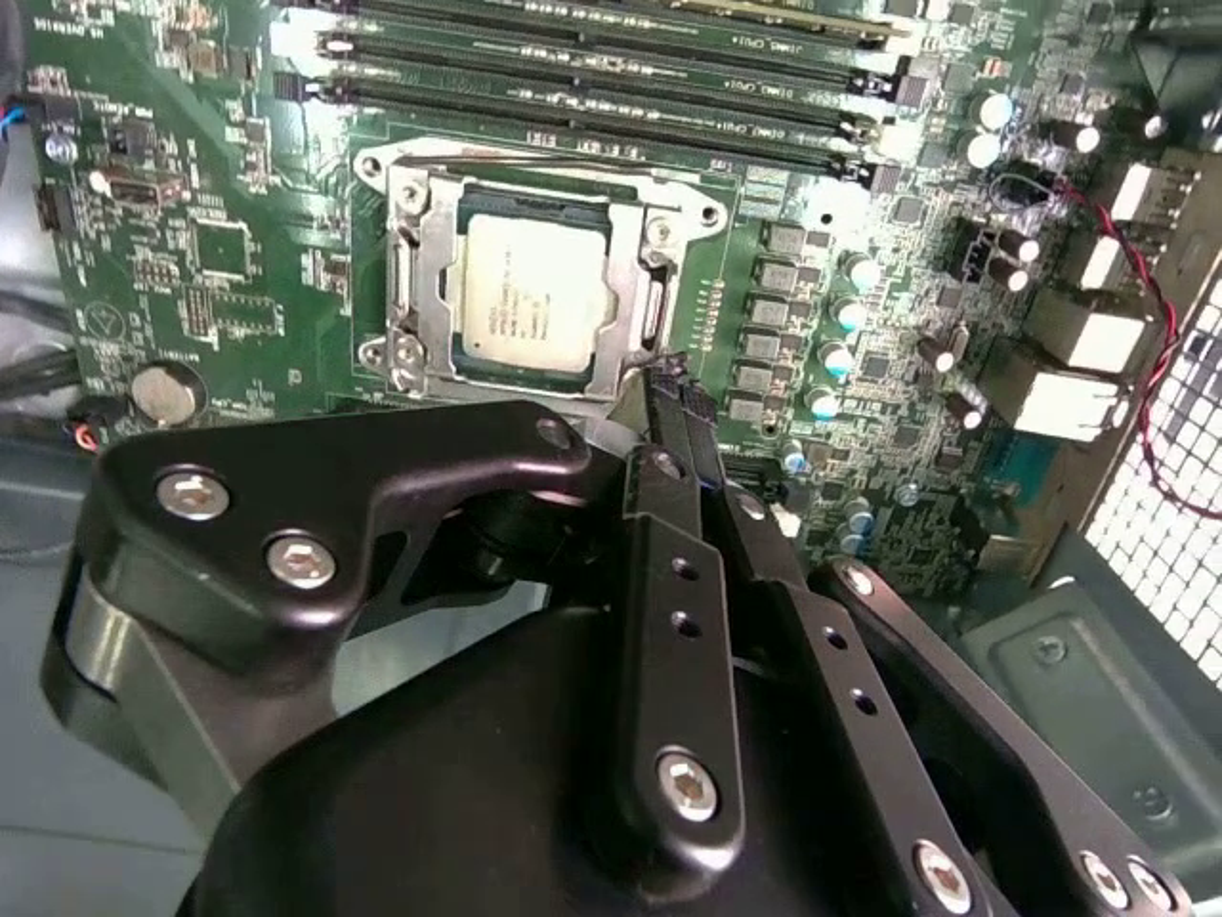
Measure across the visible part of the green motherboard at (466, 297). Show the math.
Actual span ≈ 28.8 cm
Endpoints: (67, 297), (1030, 297)
Span in pixels = 1030 - 67 = 963 px
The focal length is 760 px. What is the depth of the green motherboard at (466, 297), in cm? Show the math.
Depth = focal length · actual span / span in pixels = 760 · 28.8 / 963 = 22.7 cm
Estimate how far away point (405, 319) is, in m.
0.223
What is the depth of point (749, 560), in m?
0.113
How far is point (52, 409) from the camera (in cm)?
26.5
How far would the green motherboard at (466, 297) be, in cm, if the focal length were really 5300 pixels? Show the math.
Depth = focal length · actual span / span in pixels = 5300 · 28.8 / 963 = 158.5 cm
